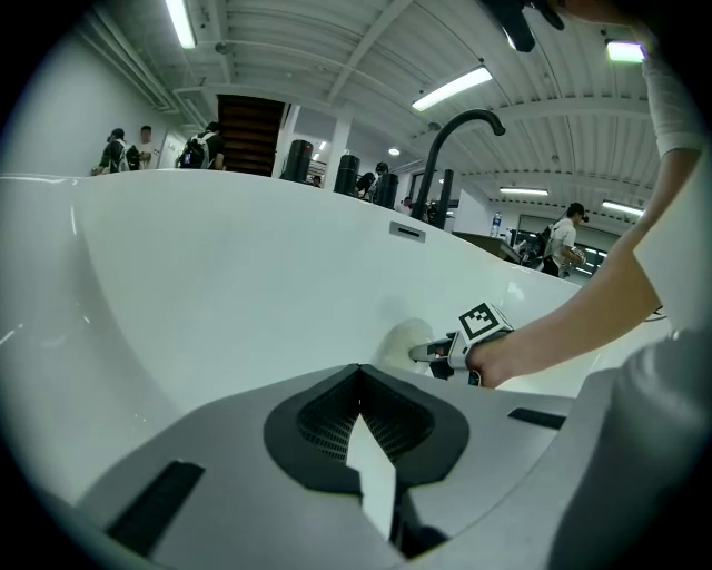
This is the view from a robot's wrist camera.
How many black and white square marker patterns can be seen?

Just one.

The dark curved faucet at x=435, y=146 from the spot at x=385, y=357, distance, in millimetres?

I'd say 539 mm.

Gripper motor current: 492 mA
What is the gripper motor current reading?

The gripper motor current is 492 mA.

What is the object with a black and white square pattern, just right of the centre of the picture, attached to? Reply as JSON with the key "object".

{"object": "hand-held gripper"}

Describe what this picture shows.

A fisheye view from inside a glossy white basin shows a gripper in the foreground, a person's arm reaching in from the right, and people standing in a large room beyond.

